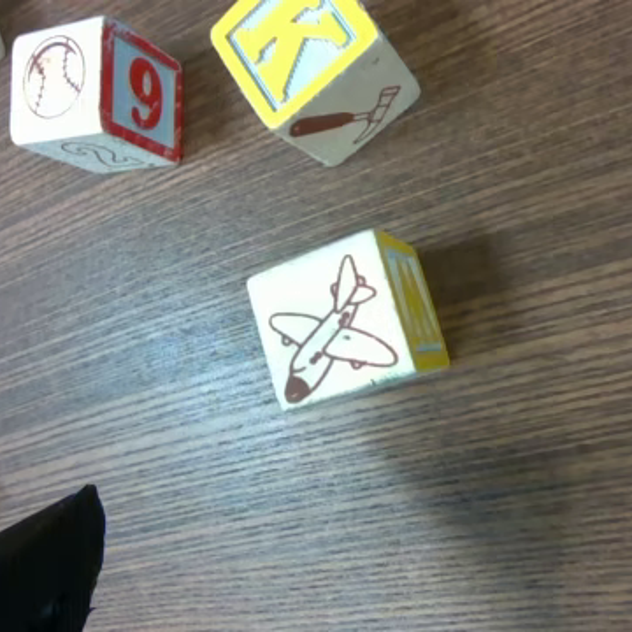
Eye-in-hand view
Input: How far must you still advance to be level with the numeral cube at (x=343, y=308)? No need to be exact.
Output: 0.03 m in the pointing direction.
